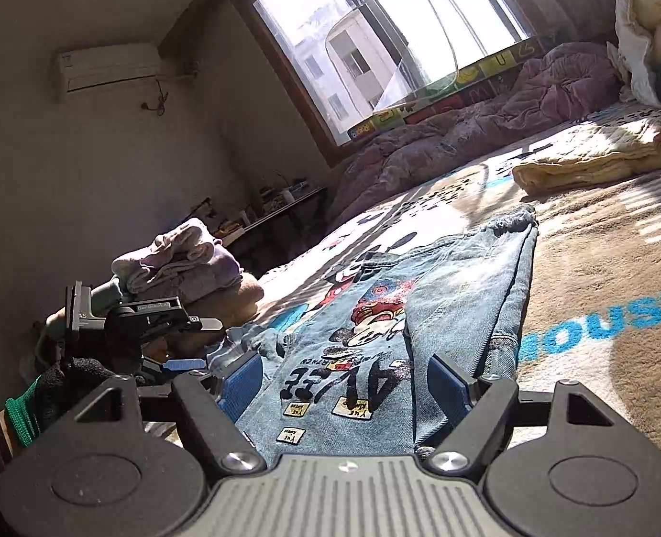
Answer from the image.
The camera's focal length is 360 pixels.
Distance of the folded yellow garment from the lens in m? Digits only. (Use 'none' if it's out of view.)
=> 0.382
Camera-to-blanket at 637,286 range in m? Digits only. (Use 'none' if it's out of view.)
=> 0.178
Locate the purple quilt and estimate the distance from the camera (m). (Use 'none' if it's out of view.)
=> 469,133, 1.346 meters
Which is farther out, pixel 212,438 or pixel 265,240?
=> pixel 265,240
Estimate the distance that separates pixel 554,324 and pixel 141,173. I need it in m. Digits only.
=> 2.278
